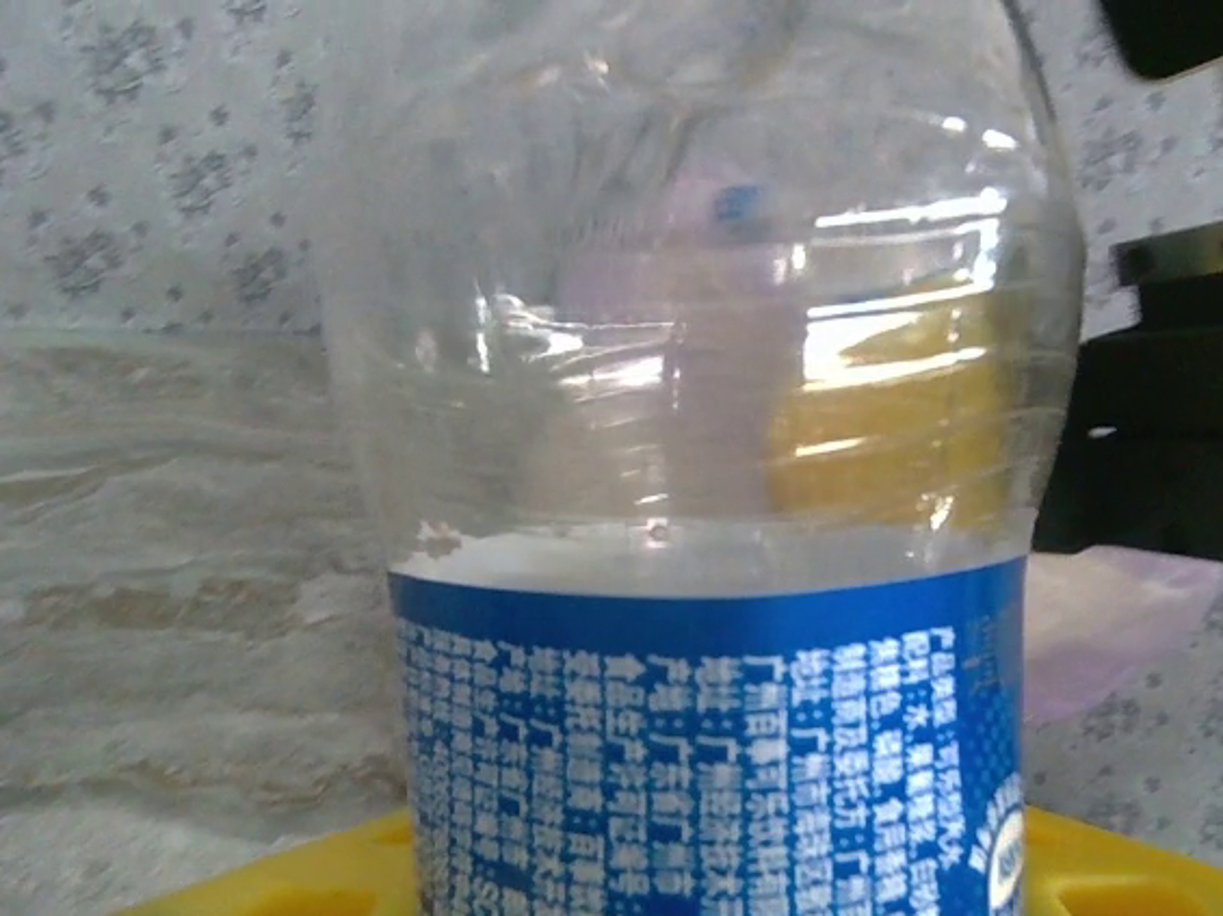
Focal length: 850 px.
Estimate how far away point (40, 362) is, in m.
0.494
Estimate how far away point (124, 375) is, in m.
0.522
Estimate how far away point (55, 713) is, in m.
0.352
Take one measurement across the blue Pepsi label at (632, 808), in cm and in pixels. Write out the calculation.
Real size ≈ 4.6 cm
Opposite edges: (415, 814), (1021, 799)
Apparent size = √((1021 − 415)² + (814 − 799)²) = 606 px
